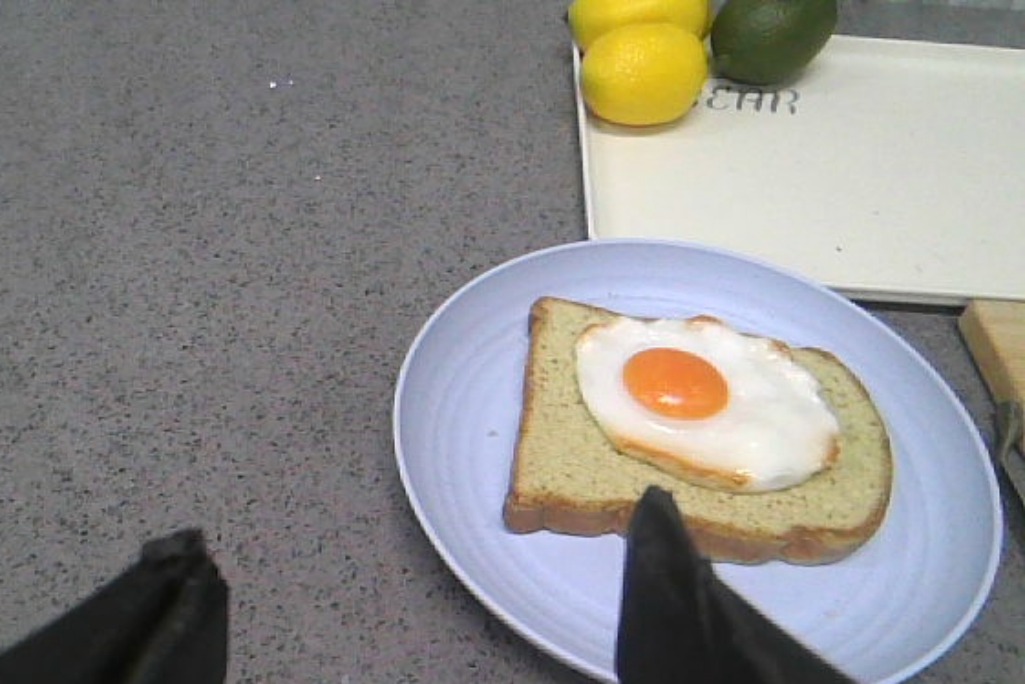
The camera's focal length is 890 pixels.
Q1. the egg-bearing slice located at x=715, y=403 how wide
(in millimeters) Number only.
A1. 92

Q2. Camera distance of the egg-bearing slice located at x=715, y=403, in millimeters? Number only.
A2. 341

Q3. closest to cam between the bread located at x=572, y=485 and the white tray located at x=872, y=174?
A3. bread

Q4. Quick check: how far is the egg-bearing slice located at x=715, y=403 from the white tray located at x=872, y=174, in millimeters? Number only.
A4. 259

